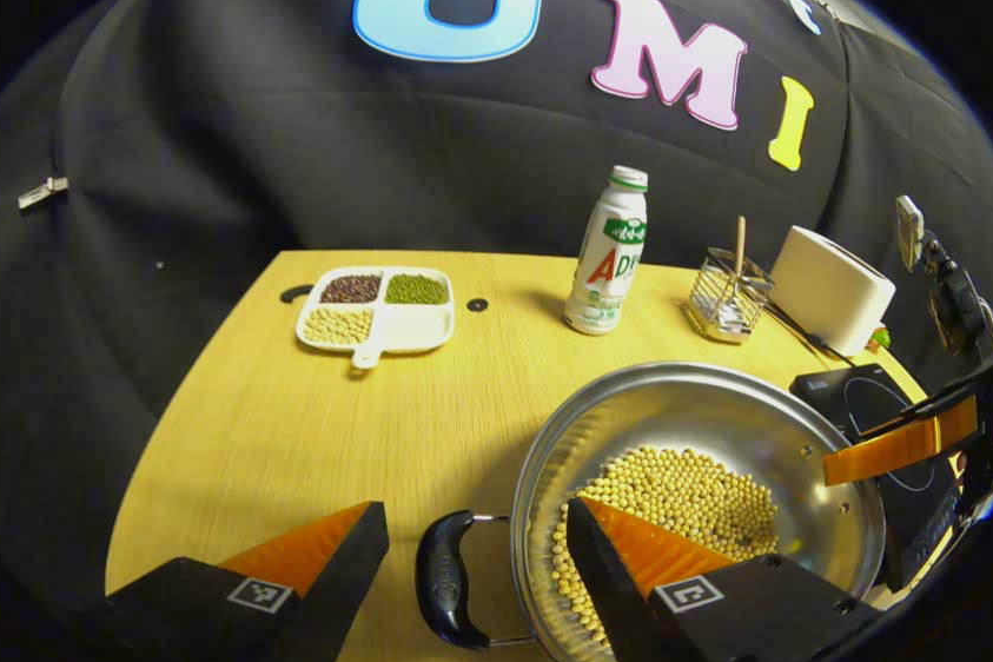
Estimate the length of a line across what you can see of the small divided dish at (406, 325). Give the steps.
Real span ≈ 15.9 cm
Edges: (298, 317), (454, 317)
Span in pixels = 454 − 298 = 156 px
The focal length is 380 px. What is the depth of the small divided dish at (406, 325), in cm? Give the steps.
Depth = focal length × real span ÷ span in pixels = 380 × 15.9 ÷ 156 = 38.7 cm
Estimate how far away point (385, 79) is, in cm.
41.1
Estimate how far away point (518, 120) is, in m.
0.50
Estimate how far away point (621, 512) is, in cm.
12.7
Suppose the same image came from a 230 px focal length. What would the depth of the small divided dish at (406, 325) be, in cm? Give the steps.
Depth = focal length × real span ÷ span in pixels = 230 × 15.9 ÷ 156 = 23.4 cm
